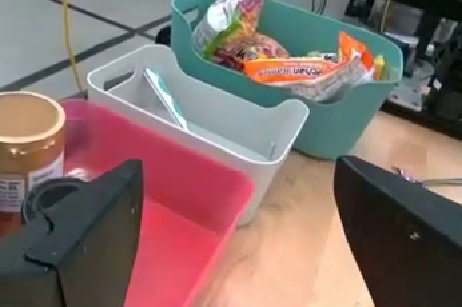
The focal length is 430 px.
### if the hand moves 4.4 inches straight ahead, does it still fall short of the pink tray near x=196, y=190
yes

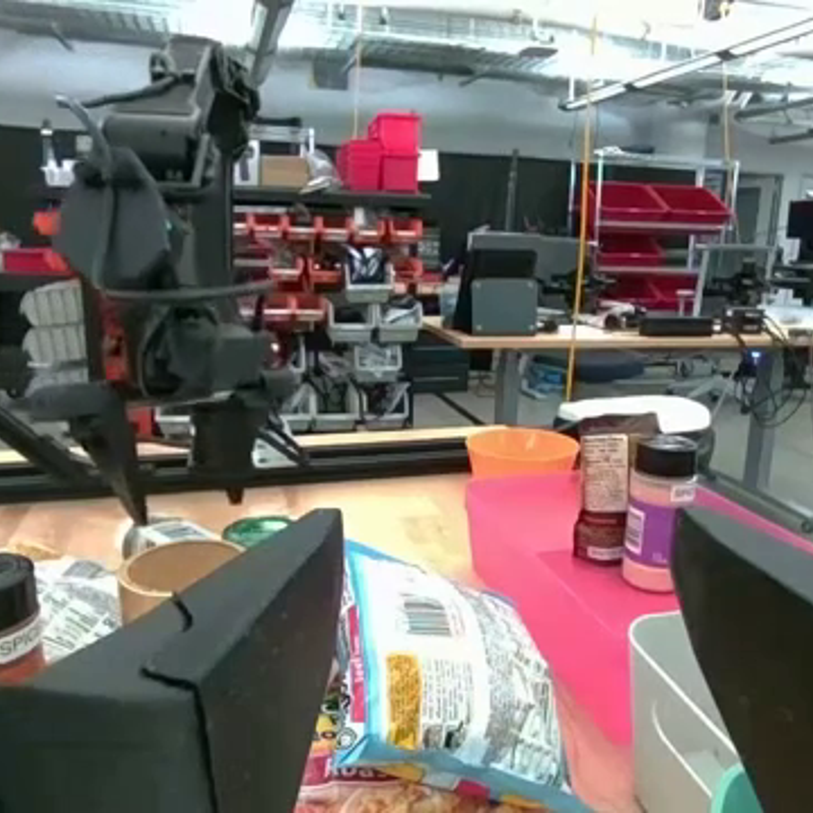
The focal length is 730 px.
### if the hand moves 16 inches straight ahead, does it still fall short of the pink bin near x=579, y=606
no

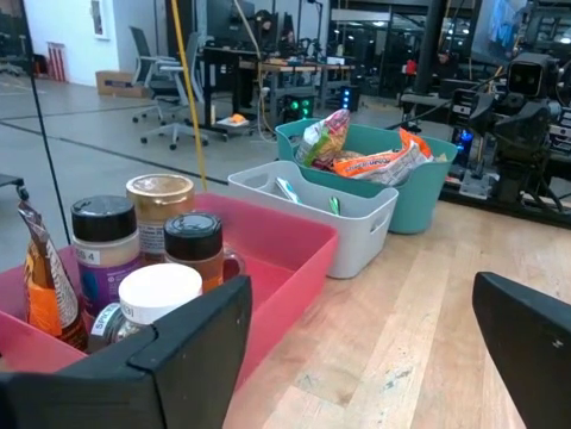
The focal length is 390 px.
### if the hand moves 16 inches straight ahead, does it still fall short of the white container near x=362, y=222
no

